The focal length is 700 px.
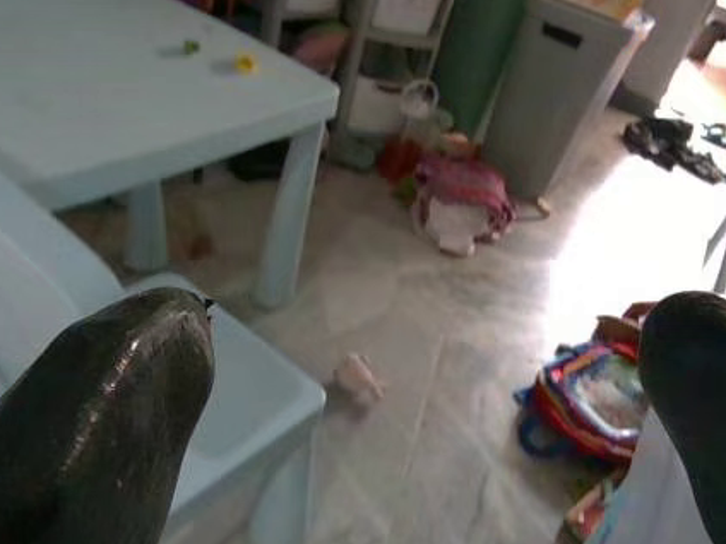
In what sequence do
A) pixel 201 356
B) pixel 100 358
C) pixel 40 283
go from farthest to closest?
1. pixel 40 283
2. pixel 201 356
3. pixel 100 358

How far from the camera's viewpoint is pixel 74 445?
65 millimetres

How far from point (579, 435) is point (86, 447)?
1.24 metres

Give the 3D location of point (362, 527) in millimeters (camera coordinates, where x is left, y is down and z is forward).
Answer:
(1, 375, 1011)

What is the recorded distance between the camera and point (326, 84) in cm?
112.3

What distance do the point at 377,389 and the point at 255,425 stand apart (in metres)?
0.48

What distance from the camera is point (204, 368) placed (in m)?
0.10

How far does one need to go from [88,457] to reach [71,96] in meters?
0.92

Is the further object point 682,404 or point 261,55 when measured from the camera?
point 261,55

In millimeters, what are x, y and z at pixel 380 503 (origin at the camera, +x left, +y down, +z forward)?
(-28, 353, 1049)

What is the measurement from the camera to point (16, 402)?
0.07 meters

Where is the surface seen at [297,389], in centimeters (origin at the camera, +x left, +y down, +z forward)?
(7.7, 13.8, 81.8)

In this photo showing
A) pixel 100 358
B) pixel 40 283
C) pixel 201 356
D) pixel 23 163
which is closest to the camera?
pixel 100 358

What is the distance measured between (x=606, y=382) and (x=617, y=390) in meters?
0.03

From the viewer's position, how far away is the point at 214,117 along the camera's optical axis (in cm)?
93.6

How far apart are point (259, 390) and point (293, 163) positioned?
19.02 inches

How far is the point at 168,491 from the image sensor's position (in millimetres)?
89

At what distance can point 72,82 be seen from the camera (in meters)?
0.91

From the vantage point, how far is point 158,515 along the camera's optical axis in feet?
0.28

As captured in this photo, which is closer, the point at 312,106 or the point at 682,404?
the point at 682,404

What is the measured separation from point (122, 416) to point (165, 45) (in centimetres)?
110.7

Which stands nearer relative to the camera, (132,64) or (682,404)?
(682,404)

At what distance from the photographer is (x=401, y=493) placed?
3.521ft
